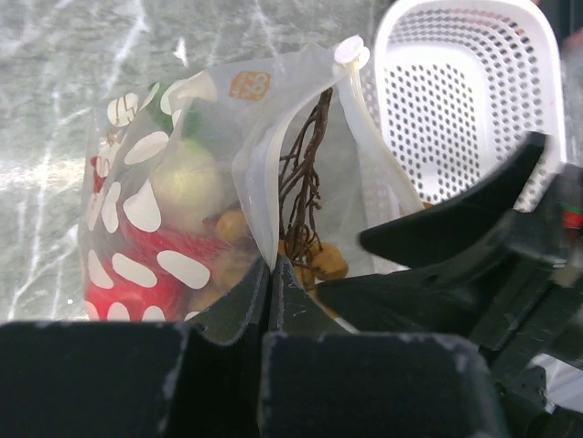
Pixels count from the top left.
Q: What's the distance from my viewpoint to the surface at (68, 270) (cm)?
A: 30.6 cm.
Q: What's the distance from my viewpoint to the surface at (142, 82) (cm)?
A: 31.9 cm.
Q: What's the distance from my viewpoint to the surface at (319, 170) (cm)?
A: 38.8 cm.
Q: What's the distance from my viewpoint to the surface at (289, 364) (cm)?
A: 3.1 cm.
